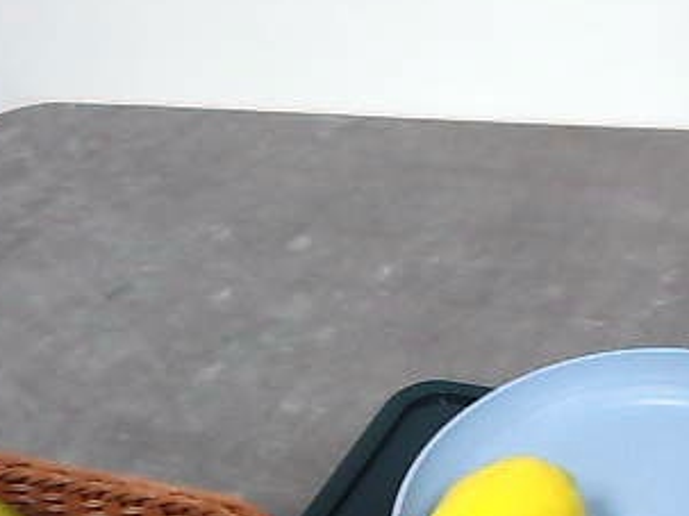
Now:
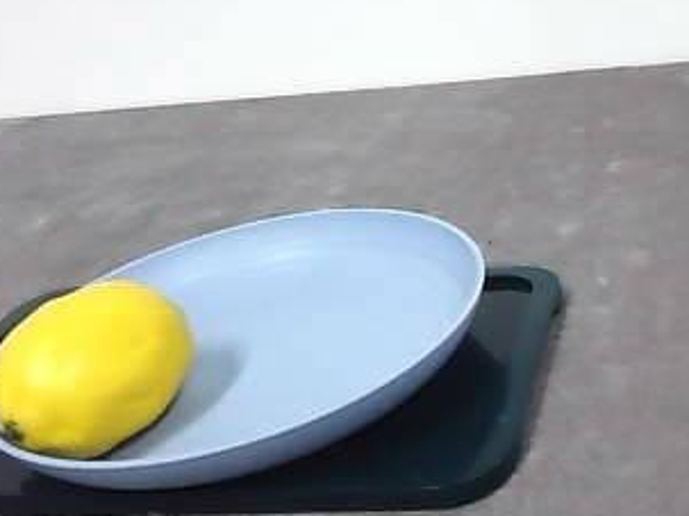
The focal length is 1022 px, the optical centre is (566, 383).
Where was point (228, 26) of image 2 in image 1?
[554, 54]
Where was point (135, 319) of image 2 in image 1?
[549, 511]
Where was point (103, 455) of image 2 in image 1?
out of view
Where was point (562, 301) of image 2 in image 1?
out of view
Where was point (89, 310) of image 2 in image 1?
[511, 501]
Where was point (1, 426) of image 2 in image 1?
out of view
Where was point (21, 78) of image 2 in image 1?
[348, 80]
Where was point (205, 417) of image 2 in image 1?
out of view
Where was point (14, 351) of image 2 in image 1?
out of view
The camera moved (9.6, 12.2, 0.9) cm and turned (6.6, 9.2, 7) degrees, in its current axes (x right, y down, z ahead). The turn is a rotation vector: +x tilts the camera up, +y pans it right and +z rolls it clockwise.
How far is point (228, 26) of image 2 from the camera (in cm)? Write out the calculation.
Match in image 1: (554, 54)
Lens distortion: small
With the camera's turn undone = (554, 54) rotated by (-6.6, -9.2, -7) degrees = (358, 189)
Shift in y = 189 − 26 = 163 px
Pixels from centre = 189 − 383 = -194 px
Depth = (focal length × move down − pixels from centre × move ahead) ÷ shift = (1022 × 12.2 − (-194) × 0.9) ÷ 163 = (12468.4 − (-174.6)) ÷ 163 = 12643 ÷ 163 = 77.6 cm
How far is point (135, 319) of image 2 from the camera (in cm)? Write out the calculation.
Match in image 1: (549, 511)
Lens distortion: small
With the camera's turn undone = (549, 511) rotated by (-6.6, -9.2, -7) degrees = (405, 647)
Shift in y = 647 − 319 = 328 px
Pixels from centre = 647 − 383 = 264 px
Depth = (focal length × move down − pixels from centre × move ahead) ÷ shift = (1022 × 12.2 − 264 × 0.9) ÷ 328 = (12468.4 − 237.6) ÷ 328 = 12230.8 ÷ 328 = 37.3 cm
